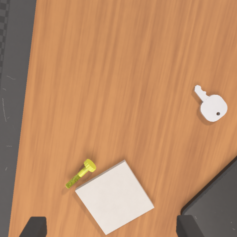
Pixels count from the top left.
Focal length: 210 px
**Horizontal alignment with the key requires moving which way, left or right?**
Right

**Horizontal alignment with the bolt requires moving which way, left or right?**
Left

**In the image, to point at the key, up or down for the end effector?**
Up

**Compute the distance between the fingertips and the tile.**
Around 119 millimetres

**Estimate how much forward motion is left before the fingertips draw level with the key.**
Around 112 millimetres

